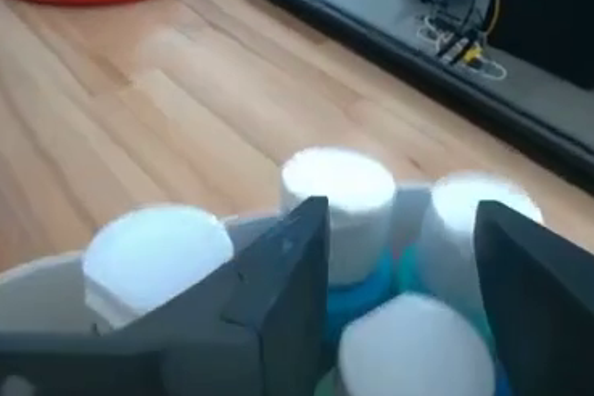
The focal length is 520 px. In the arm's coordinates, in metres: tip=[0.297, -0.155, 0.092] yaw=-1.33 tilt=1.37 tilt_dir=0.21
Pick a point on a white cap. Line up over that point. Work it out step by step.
White cap: at (406, 354)
Going straight down, the gripper lands at: (403, 296)
Error right in the picture ~ -0.004 m
Error up in the picture ~ -0.027 m
Picture right, in the arm's axes = (cos(yaw), sin(yaw)) = (cos(-1.33), sin(-1.33)) = (0.238, -0.971)
Picture up, in the arm's axes = (-sin(yaw), cos(yaw)) = (0.971, 0.238)
Move = error right * picture right + error up * picture up = -0.004 * (0.238, -0.971) + (-0.027) * (0.971, 0.238) = (-0.027, -0.003) m
Goal = tip + move = (0.297, -0.155) + (-0.027, -0.003) = (0.270, -0.158) m
Length of the move = sqrt((-0.027)**2 + (-0.003)**2) = 0.027 m
Lined up before the move (within 0.02 m)? 0.027 >= 0.02, so no
